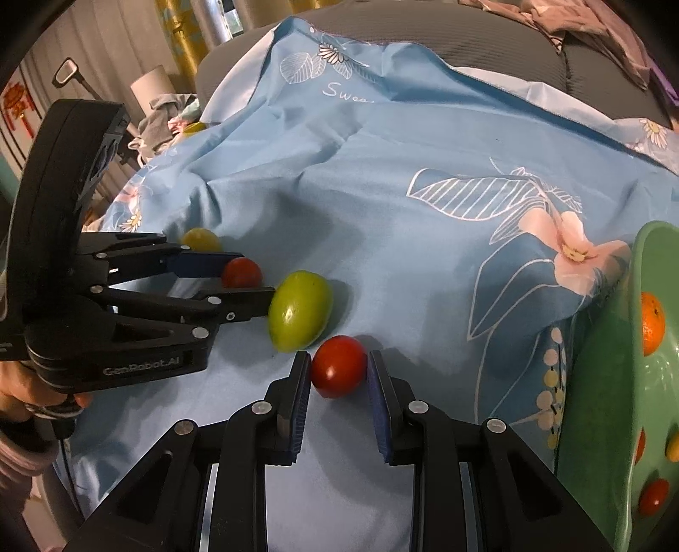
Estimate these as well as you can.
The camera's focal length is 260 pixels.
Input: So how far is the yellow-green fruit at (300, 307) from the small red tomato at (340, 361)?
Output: 1.5 in
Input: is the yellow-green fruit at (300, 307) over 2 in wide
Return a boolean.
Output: False
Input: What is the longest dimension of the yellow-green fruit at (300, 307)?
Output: 1.8 in
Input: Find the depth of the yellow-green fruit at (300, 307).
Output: 5.3 in
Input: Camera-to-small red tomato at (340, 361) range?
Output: 4.4 in
